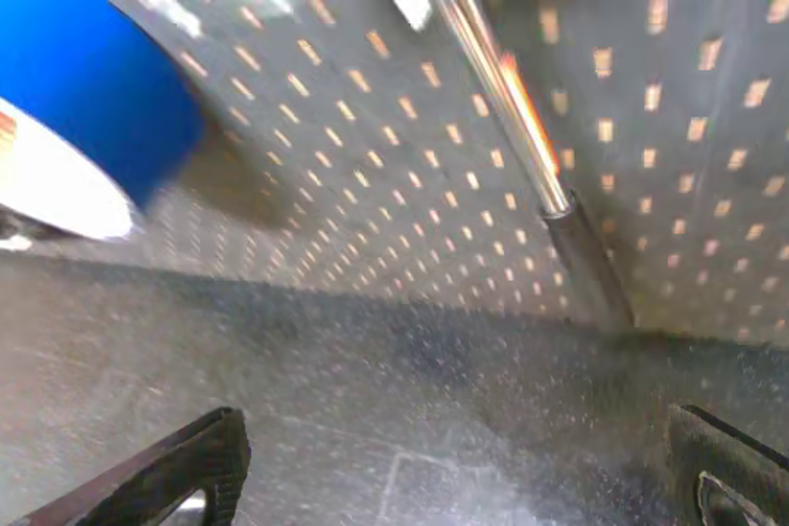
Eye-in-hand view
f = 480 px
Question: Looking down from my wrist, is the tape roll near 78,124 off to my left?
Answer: Yes

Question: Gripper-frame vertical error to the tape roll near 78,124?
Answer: Up: 4.3 cm

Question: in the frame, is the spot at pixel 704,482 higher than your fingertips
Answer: No

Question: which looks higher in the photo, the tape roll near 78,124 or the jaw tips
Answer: The tape roll near 78,124

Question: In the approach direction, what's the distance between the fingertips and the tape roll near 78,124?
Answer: Around 7.6 cm

